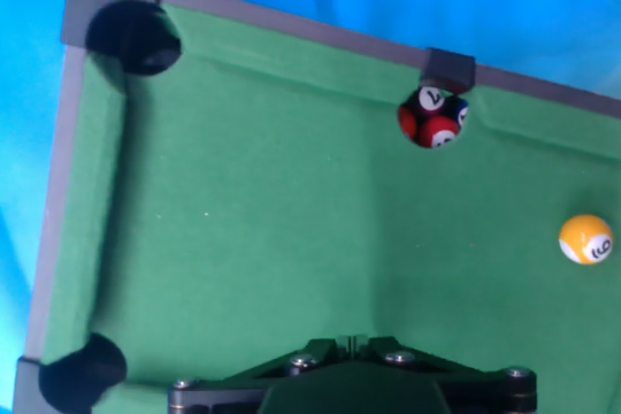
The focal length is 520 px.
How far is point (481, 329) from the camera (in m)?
0.293
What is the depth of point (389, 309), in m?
0.287
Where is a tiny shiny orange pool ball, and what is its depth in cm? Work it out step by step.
Pixel: (584, 237)
Opposite edges: (586, 215), (586, 263)
Size in the image = 263 - 215 = 48 px
Physical size ≈ 2.4 cm
Depth = focal length × physical size / size in the image = 520 × 2.4 / 48 = 26.0 cm
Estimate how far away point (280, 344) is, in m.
0.288
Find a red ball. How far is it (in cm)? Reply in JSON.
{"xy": [439, 130], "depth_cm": 29.2}
